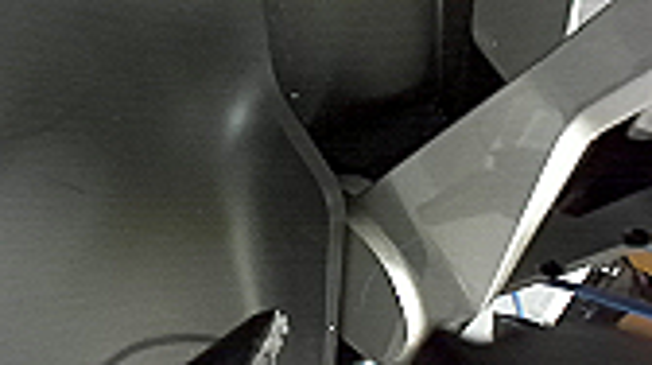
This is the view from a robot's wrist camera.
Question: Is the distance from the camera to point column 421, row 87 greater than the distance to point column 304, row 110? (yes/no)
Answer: yes

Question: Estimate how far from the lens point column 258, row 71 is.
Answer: roughly 0.165 metres

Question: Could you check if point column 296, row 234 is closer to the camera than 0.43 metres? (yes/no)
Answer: yes

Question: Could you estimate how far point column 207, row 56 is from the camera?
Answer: roughly 0.149 metres

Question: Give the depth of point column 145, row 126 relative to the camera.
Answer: roughly 0.143 metres

